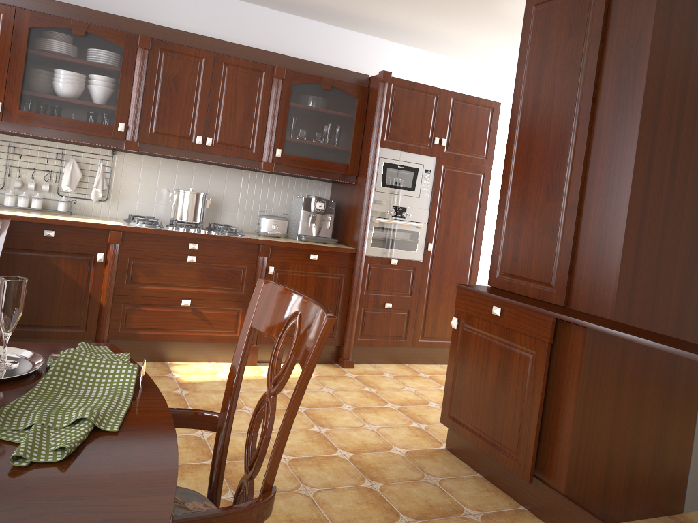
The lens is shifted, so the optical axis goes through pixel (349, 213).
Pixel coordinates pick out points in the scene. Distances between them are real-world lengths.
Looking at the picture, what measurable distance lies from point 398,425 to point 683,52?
216cm

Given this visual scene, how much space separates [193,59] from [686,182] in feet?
9.16

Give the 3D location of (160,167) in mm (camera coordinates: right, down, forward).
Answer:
(-1292, -317, 4131)

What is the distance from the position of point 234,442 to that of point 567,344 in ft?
4.83

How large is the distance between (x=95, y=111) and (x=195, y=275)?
1.13 metres

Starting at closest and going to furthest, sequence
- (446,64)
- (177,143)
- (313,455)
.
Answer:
(313,455) < (177,143) < (446,64)

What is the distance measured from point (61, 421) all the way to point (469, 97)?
13.3ft

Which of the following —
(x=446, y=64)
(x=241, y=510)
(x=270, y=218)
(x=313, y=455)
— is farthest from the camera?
(x=446, y=64)

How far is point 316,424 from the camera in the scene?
2.98 m

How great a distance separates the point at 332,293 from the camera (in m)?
4.09

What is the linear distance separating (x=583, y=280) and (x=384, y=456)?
46.0 inches

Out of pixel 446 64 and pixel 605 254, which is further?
pixel 446 64

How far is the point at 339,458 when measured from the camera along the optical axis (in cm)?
262

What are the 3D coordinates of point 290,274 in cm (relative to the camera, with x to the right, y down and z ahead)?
(-38, 40, 397)

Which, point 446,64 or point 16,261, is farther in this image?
point 446,64

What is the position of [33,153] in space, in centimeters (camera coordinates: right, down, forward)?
(-199, -38, 380)

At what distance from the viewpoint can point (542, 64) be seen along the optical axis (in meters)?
2.75

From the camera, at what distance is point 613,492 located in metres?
2.34

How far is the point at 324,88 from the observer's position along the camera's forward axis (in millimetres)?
4093

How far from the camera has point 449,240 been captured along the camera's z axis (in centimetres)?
447

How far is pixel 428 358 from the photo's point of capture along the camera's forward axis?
177 inches

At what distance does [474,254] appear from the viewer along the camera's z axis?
15.0 feet

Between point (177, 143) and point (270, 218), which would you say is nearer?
point (177, 143)
